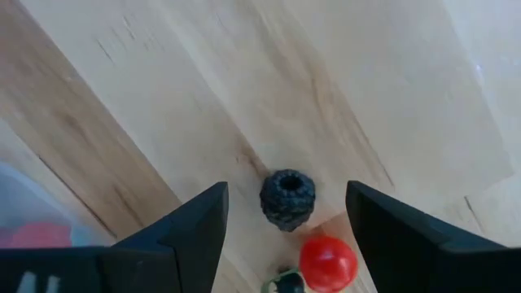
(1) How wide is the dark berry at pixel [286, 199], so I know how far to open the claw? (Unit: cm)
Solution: Maybe 2.2 cm.
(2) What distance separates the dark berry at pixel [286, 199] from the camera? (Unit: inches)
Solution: Its depth is about 4.2 in.
